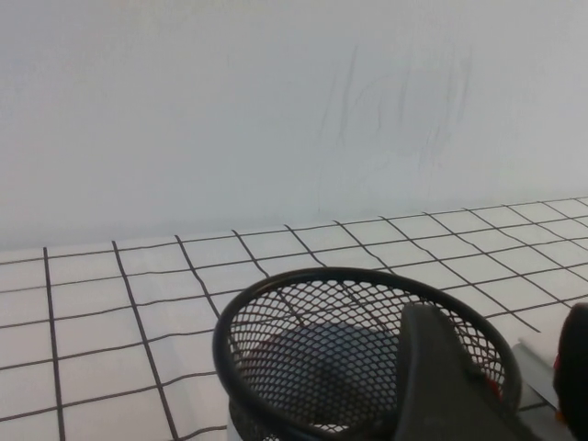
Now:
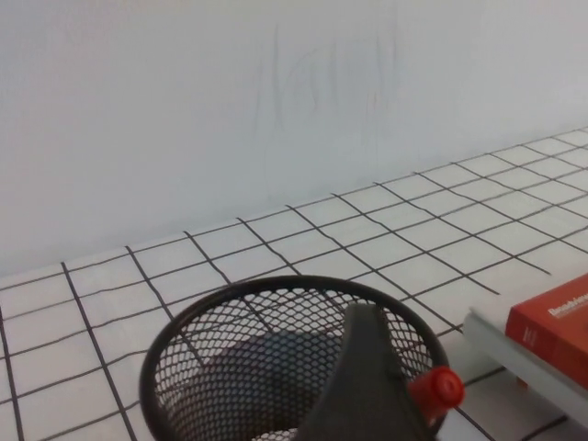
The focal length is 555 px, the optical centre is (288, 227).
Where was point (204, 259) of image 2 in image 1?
[249, 258]
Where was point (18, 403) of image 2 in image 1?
[58, 365]
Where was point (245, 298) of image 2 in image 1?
[313, 283]
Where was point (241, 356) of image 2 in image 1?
[297, 341]
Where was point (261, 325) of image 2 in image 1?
[322, 313]
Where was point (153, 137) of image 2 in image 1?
[219, 133]
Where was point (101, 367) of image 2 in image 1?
[142, 342]
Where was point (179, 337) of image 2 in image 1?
[249, 308]
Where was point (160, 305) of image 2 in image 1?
[203, 294]
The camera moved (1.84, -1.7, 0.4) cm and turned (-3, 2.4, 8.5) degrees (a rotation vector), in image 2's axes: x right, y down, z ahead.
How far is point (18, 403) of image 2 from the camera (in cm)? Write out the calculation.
In image 1: (58, 365)
Lens distortion: small
Without the rotation = (58, 365) rotated by (3, -2.4, -8.5) degrees = (55, 371)
Parallax in x = 55 − 18 = 37 px
Pixels from centre = 55 − 288 = -233 px
Depth = (focal length × move right − pixels from centre × move ahead) ÷ parallax = (555 × 1.84 − (-233) × 0.4) ÷ 37 = (1021.2 − (-93.2)) ÷ 37 = 1114.4 ÷ 37 = 30.1 cm
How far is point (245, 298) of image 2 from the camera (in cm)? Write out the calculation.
In image 1: (313, 283)
Lens distortion: small
Without the rotation = (313, 283) rotated by (3, -2.4, -8.5) degrees = (296, 251)
Parallax in x = 296 − 245 = 51 px
Pixels from centre = 296 − 288 = 8 px
Depth = (focal length × move right − pixels from centre × move ahead) ÷ parallax = (555 × 1.84 − 8 × 0.4) ÷ 51 = (1021.2 − 3.2) ÷ 51 = 1018 ÷ 51 = 20.0 cm
